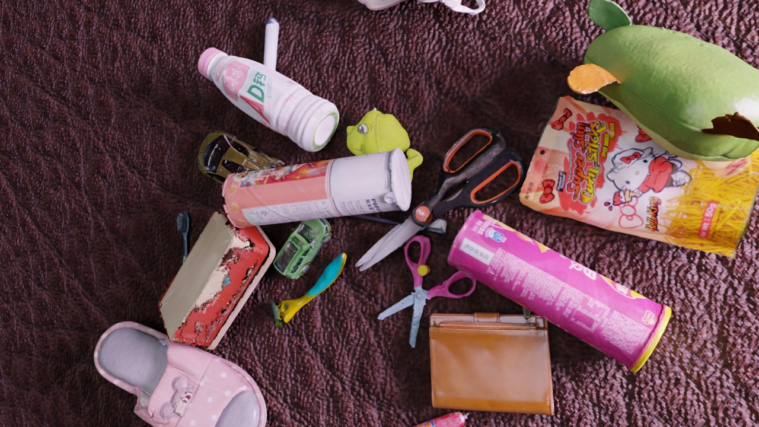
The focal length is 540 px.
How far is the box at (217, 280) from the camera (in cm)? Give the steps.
Edges: (249, 227), (177, 342)
Physical size across the line of sight: about 17.5 cm
Size in pixels = sqrt((249 - 177)^2 + (342 - 227)^2) = 136 px
Depth = focal length * physical size / size in pixels = 540 * 17.5 / 136 = 69.5 cm
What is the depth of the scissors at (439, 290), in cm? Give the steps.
Edges: (473, 278), (411, 347)
Physical size across the line of sight: about 10.8 cm
Size in pixels = sqrt((473 - 411)^2 + (347 - 278)^2) = 93 px
Depth = focal length * physical size / size in pixels = 540 * 10.8 / 93 = 62.7 cm
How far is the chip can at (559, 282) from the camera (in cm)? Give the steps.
Edges: (460, 228), (657, 344)
Physical size across the line of sight: about 23.4 cm
Size in pixels = sqrt((657 - 460)^2 + (344 - 228)^2) = 229 px
Depth = focal length * physical size / size in pixels = 540 * 23.4 / 229 = 55.2 cm
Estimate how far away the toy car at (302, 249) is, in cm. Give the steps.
Edges: (322, 218), (283, 275)
Physical size across the line of sight: about 8.8 cm
Size in pixels = sqrt((322 - 283)^2 + (275 - 218)^2) = 69 px
Depth = focal length * physical size / size in pixels = 540 * 8.8 / 69 = 68.9 cm
